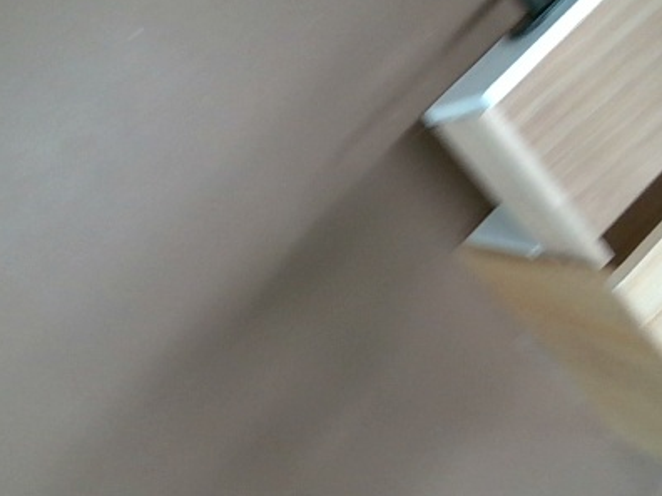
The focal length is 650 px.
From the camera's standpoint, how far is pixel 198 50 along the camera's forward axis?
477 millimetres

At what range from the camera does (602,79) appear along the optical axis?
0.380m

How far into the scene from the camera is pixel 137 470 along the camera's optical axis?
0.492 metres

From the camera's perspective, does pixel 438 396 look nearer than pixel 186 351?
No

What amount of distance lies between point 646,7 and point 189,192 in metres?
0.320

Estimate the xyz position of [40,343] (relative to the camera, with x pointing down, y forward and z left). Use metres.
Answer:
(0.070, 0.465, 0.212)

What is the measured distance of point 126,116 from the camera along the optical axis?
46.8cm

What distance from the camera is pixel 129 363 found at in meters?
0.484

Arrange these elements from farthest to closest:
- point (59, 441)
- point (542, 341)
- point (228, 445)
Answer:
point (542, 341), point (228, 445), point (59, 441)

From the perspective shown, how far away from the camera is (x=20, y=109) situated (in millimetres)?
449

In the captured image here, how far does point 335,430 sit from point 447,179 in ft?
0.748

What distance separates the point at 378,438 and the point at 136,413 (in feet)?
0.662

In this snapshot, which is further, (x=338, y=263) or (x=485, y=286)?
(x=485, y=286)

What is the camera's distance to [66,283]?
1.530ft

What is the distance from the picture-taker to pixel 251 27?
48.6 cm

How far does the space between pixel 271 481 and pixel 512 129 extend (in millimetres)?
339

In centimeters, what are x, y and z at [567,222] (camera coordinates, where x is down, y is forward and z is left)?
(-1.4, 37.7, -13.7)

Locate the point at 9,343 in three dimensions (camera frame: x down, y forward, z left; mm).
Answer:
(69, 459, 232)

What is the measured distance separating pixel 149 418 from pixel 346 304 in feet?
0.586

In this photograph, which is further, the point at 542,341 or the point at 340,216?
the point at 542,341

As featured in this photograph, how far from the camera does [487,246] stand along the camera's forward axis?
1.669 feet

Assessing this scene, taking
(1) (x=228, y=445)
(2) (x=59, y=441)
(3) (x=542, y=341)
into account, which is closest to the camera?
(2) (x=59, y=441)

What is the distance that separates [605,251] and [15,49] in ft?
1.327
